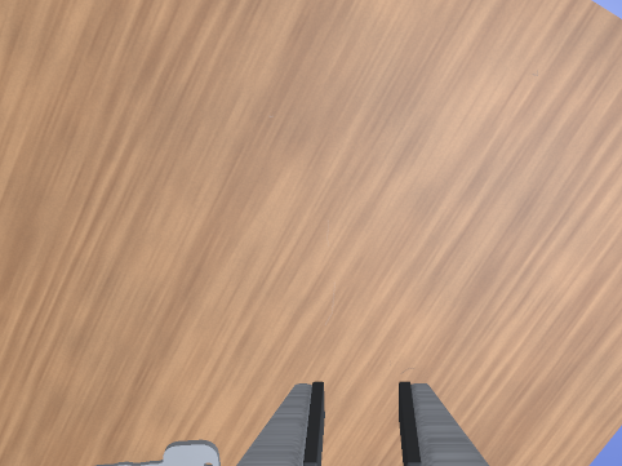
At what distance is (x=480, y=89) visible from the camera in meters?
0.227

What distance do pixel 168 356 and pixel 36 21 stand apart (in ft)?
0.445

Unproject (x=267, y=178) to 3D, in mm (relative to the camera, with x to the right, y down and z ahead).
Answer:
(-16, -20, 241)

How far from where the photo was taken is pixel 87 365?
27.2 cm

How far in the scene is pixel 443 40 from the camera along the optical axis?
22.1 centimetres

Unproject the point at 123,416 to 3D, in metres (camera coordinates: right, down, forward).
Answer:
(-0.080, 0.078, 0.281)

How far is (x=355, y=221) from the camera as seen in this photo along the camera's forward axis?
24.6 centimetres

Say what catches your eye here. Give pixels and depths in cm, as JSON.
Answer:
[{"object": "key", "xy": [174, 465], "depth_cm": 28.6}]

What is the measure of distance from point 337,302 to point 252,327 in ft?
0.119

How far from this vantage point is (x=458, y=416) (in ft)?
0.911

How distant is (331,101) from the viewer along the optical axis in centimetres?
23.0

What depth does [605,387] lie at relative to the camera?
271 millimetres

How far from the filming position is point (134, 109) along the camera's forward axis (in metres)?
0.233

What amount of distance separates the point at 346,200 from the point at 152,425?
13.1cm
